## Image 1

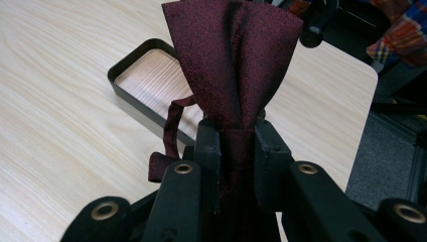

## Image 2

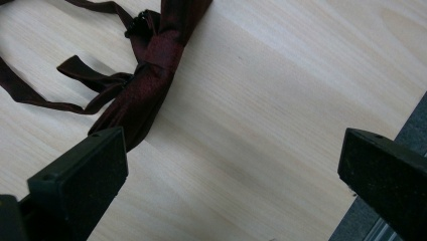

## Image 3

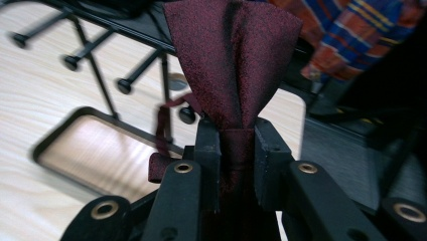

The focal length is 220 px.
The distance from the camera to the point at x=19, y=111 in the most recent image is 33.0 cm.
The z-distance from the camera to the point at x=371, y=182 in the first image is 101.1 cm.
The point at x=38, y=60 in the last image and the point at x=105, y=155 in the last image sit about 25.1 cm from each other.
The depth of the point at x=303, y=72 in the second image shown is 15.5 cm.
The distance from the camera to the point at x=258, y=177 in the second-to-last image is 15.7 cm.
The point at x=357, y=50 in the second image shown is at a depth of 15.5 cm.
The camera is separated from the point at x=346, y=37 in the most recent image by 81.1 cm.
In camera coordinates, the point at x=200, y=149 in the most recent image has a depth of 7.7 cm.
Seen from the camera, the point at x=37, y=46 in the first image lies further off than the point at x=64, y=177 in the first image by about 7.2 cm.
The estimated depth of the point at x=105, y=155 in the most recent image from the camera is 30.1 cm.
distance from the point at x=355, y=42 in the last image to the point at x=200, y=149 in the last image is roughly 95.5 cm
